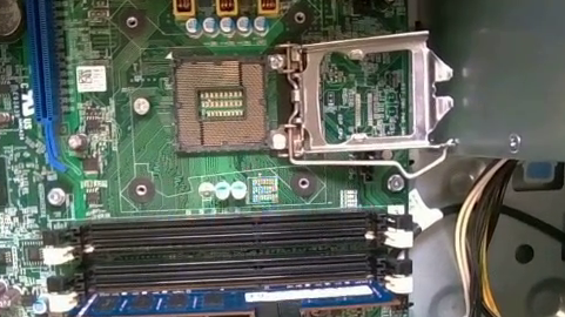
the processor socket how wide
about 4.0 cm
Looking at this photo, what's the depth of the ram?
about 19.6 cm
Tell me the distance between the camera and the motherboard.
about 21.3 cm
